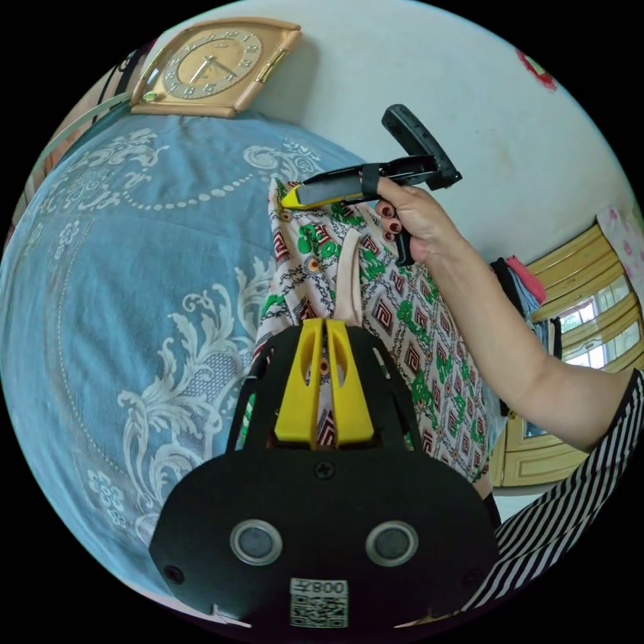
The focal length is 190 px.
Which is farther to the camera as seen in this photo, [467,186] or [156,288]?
[467,186]

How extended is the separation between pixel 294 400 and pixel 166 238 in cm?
22.6

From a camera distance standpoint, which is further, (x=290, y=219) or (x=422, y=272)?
(x=422, y=272)

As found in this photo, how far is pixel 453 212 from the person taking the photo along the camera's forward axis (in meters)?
0.765

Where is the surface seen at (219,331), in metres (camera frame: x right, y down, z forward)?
(-0.100, 0.004, 0.164)

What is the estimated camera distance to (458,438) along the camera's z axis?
0.310 meters

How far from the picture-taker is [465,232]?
88.5 centimetres

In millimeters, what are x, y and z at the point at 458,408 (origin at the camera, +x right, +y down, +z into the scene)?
(306, 187, 341)

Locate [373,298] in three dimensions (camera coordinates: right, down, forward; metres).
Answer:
(0.077, -0.043, 0.287)

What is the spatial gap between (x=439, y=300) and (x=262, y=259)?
0.438 metres

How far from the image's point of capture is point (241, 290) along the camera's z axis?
0.614 ft

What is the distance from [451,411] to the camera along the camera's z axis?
321 mm

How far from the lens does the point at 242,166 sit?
245 mm

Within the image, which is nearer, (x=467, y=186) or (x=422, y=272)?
(x=422, y=272)

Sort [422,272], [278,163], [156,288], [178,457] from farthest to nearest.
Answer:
[422,272] → [278,163] → [156,288] → [178,457]

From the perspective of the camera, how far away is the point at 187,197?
17.8cm

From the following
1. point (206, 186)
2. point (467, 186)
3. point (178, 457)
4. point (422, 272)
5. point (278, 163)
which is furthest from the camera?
point (467, 186)

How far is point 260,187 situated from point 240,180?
3.7 centimetres

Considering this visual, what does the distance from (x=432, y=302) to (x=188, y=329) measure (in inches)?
18.47

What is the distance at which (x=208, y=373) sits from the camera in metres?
0.146

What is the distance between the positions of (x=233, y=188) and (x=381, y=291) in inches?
11.34

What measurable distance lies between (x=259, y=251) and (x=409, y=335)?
10.79 inches

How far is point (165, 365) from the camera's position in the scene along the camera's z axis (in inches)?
5.02
